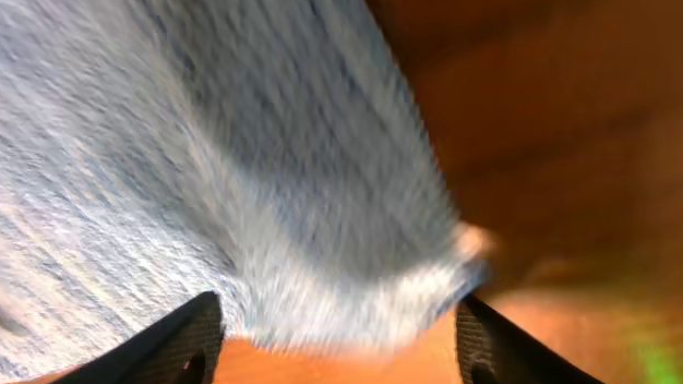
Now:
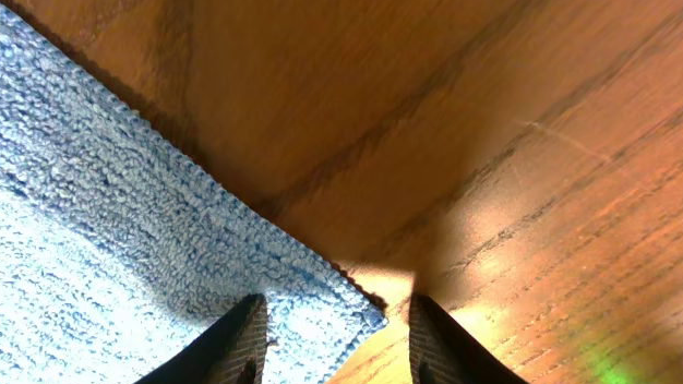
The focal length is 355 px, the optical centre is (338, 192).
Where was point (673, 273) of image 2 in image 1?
out of view
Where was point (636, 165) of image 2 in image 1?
out of view
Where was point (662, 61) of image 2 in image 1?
out of view
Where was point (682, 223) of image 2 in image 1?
out of view
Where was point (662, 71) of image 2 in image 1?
out of view
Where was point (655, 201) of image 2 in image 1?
out of view
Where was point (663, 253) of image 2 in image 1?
out of view
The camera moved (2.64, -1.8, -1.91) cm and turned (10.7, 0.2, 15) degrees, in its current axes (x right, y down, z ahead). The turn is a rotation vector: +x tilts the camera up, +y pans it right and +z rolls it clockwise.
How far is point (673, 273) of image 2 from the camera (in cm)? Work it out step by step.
Match in image 1: out of view, so can't triangulate
Estimated depth ≈ 8.0 cm
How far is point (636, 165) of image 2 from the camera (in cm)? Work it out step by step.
Match in image 1: out of view, so can't triangulate
Estimated depth ≈ 7.0 cm
